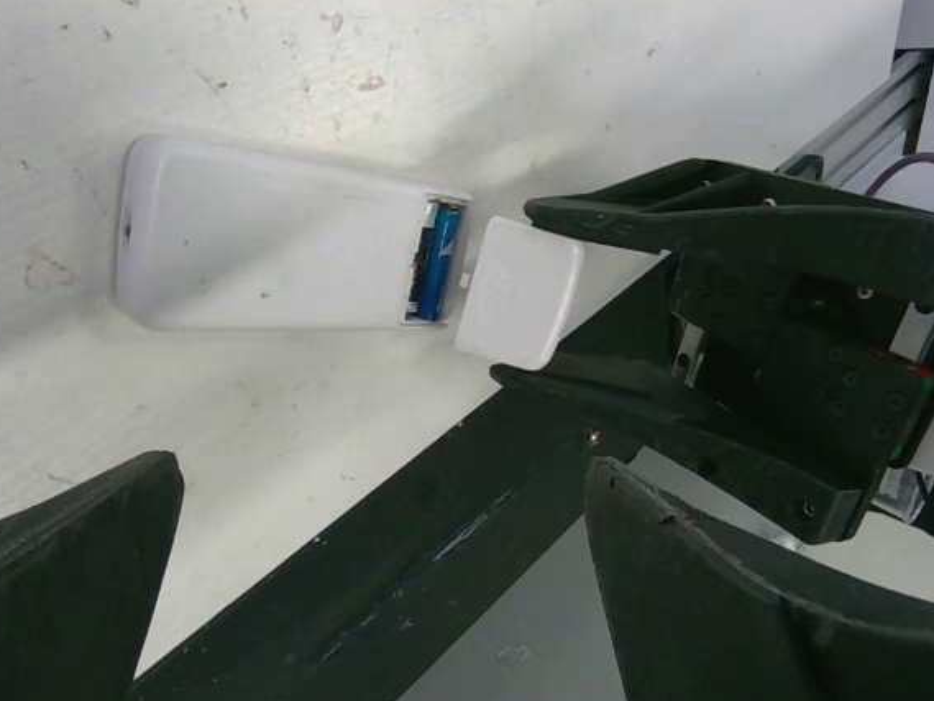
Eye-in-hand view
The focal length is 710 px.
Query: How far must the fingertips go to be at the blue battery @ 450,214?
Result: 14.2 cm
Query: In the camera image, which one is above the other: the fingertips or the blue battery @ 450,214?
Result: the blue battery @ 450,214
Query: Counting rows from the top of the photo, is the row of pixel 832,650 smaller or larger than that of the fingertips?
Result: larger
